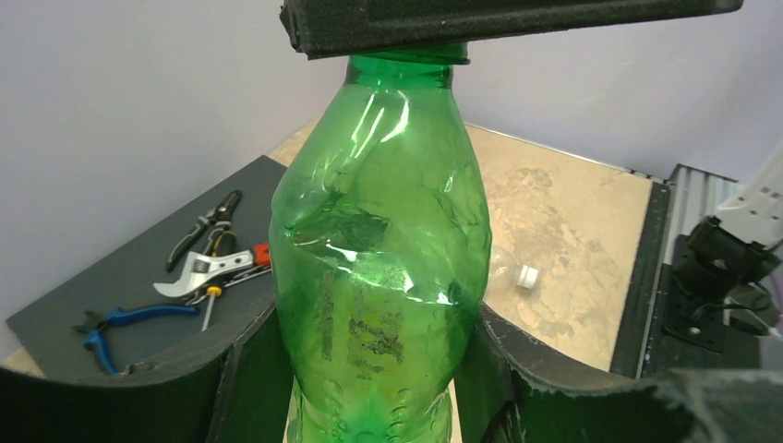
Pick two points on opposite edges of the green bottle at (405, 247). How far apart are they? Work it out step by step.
Physical size: about 5.8 cm
Edges: (271, 260), (491, 239)
Size in pixels = sqrt((491 - 271)^2 + (260 - 239)^2) = 221 px
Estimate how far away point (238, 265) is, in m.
0.547
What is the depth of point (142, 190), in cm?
62.1
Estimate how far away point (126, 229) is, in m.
0.618
